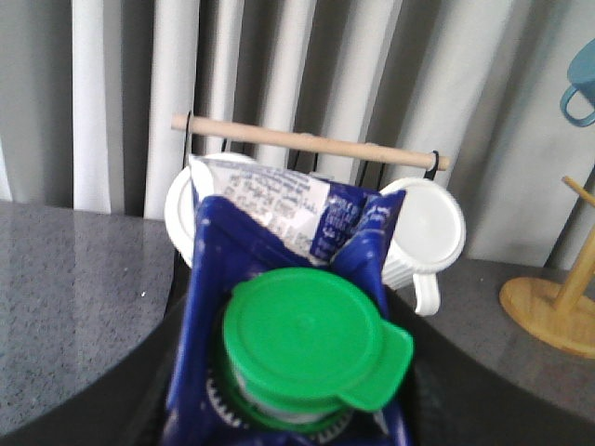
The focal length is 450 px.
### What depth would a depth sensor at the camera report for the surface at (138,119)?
546 millimetres

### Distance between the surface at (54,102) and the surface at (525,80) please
550 millimetres

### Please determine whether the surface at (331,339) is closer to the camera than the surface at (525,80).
yes

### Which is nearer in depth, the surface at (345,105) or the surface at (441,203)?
the surface at (441,203)

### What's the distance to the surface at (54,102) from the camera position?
529 millimetres

